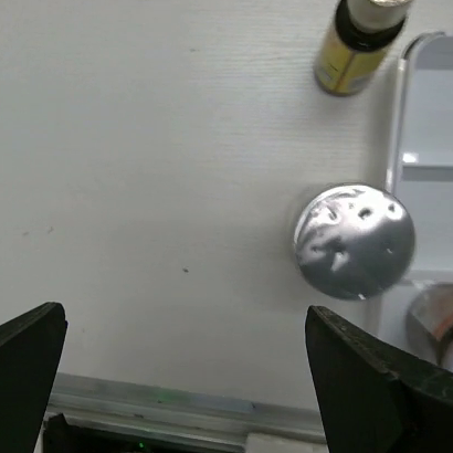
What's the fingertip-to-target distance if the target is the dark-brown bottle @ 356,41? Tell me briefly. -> The fingertips are 177 millimetres from the dark-brown bottle @ 356,41.
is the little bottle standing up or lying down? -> standing upright
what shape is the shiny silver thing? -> it's round, like a disc.
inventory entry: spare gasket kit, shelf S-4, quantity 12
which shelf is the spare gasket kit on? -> shelf S-4
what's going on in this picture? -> a gripper is over a pale tabletop with a round silver object, a small bottle with a yellow label and part of a light-coloured tray on it.
